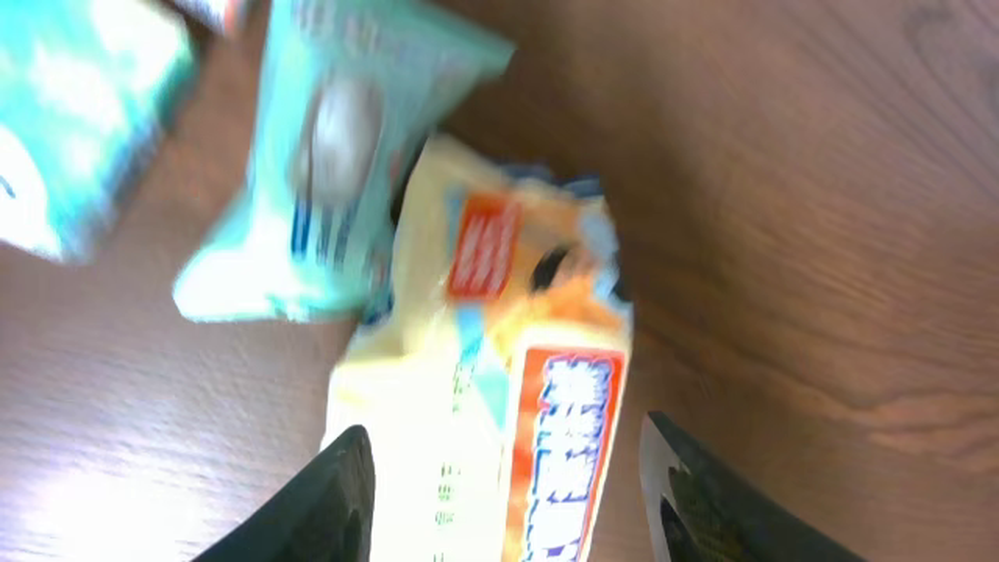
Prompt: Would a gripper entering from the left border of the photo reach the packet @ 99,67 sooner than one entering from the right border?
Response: yes

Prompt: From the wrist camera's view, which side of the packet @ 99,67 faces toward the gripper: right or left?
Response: right

